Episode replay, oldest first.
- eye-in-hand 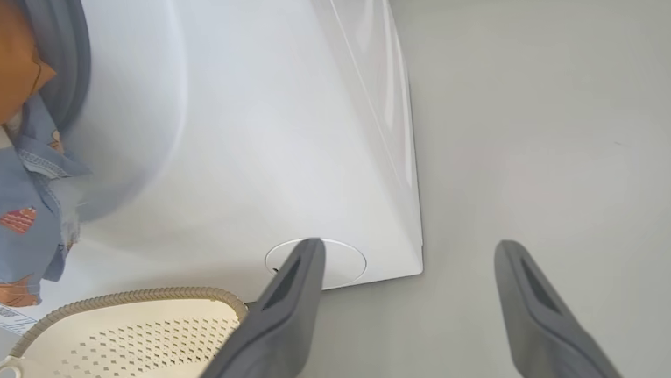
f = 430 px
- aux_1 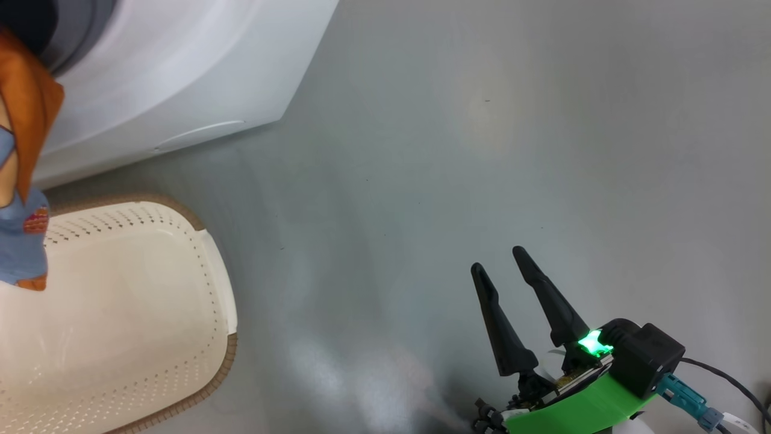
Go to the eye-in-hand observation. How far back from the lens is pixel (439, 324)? 42.4 centimeters
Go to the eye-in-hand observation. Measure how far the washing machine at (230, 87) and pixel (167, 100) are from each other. 5.3 centimeters
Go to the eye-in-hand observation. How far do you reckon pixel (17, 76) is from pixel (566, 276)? 46.0 centimeters
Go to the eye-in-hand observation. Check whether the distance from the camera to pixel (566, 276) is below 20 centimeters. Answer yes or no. no
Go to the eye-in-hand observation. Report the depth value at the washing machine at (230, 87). 28.5 centimeters
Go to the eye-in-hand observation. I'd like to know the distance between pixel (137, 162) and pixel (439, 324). 30.9 centimeters
